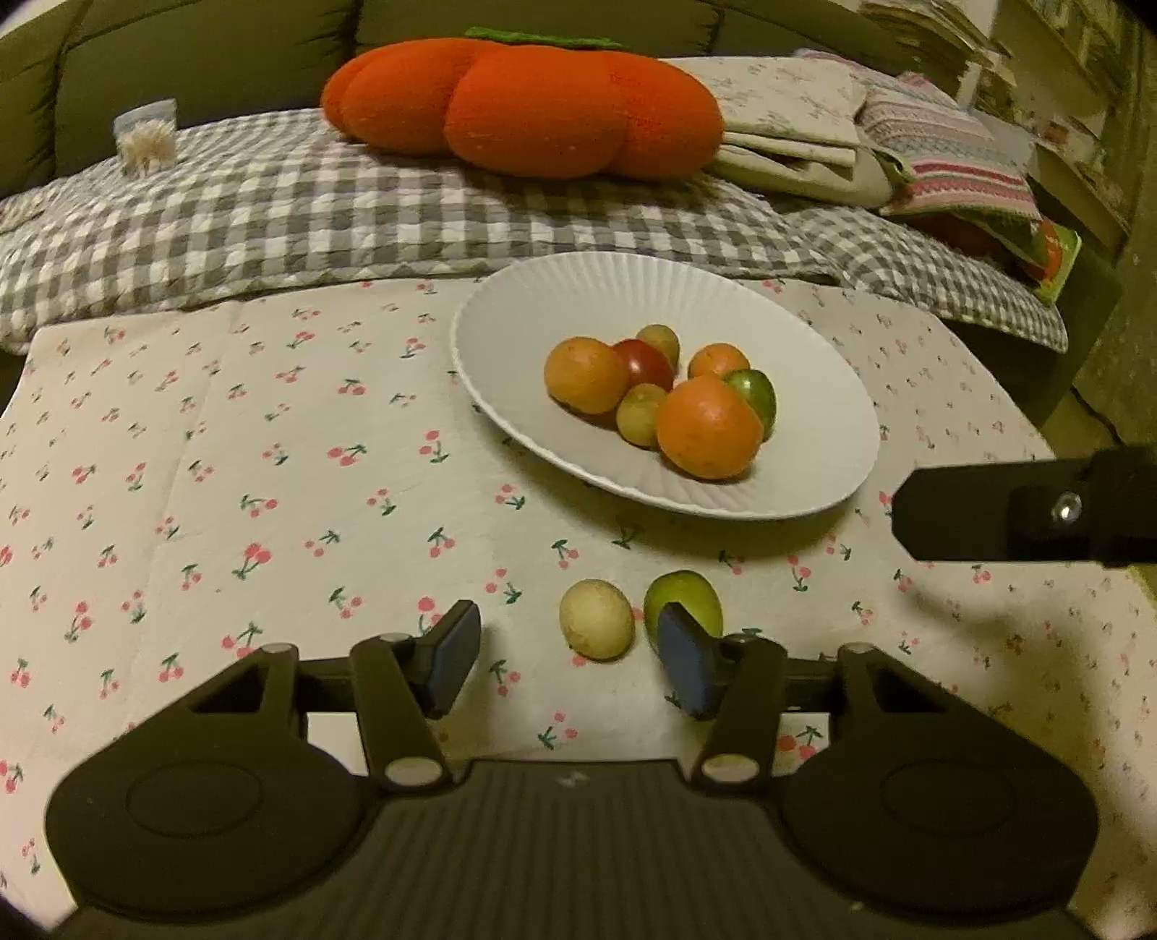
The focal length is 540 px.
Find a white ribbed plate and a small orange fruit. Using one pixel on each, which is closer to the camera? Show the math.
White ribbed plate: at (821, 448), depth ≈ 23.4 cm
Small orange fruit: at (709, 432), depth ≈ 19.8 cm
Compare the depths: 19.8 < 23.4
Closer: small orange fruit
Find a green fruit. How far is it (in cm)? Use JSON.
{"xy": [757, 383], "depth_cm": 23.6}
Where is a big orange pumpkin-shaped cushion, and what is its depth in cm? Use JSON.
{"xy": [532, 109], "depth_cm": 29.4}
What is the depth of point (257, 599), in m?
0.172
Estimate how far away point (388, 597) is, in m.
0.183
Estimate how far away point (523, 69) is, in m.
0.293
